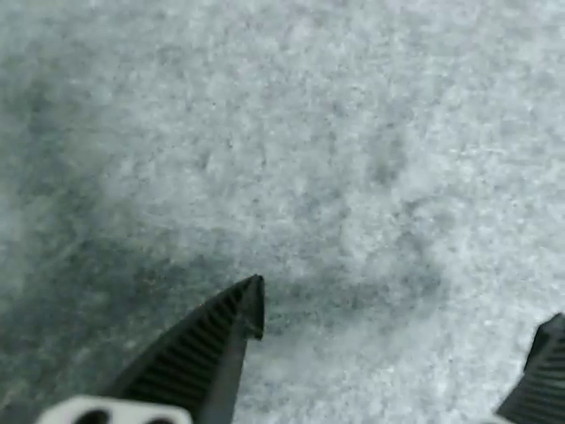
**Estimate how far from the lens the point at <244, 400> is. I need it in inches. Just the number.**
5.2

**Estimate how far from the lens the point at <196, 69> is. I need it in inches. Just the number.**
5.8

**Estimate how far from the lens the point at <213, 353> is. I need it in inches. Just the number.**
3.7

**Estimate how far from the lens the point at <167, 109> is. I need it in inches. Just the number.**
5.7

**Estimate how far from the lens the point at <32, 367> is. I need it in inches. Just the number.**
5.1

